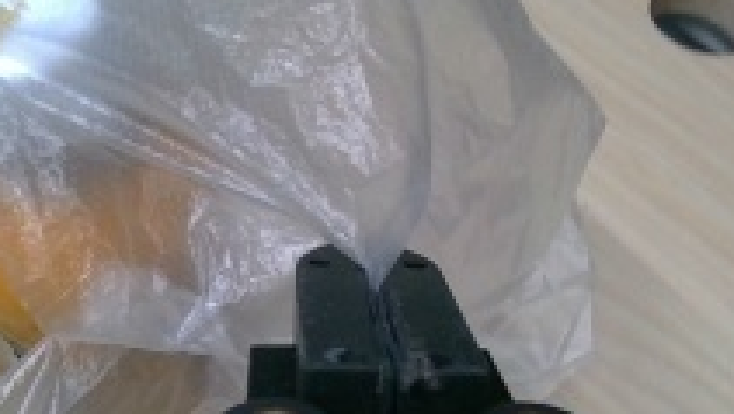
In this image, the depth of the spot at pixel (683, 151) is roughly 33.1 cm.
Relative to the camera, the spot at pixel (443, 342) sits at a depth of 8.3 cm.
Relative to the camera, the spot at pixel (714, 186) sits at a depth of 32.1 cm.
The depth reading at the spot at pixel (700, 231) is 30.8 cm.
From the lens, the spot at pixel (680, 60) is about 36.1 cm away.
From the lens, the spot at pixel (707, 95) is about 35.0 cm away.
